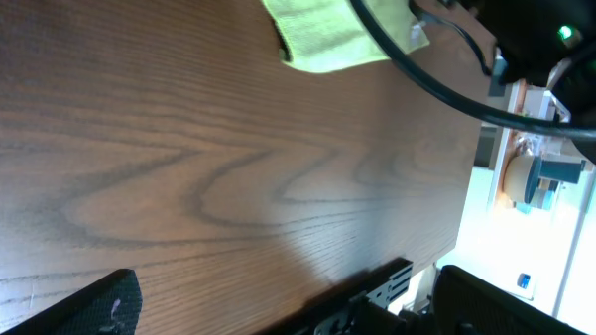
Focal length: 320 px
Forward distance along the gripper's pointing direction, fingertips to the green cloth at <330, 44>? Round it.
28cm
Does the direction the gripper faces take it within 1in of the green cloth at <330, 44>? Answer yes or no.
no
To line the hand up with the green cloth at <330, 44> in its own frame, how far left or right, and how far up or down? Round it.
5cm right and 4cm up
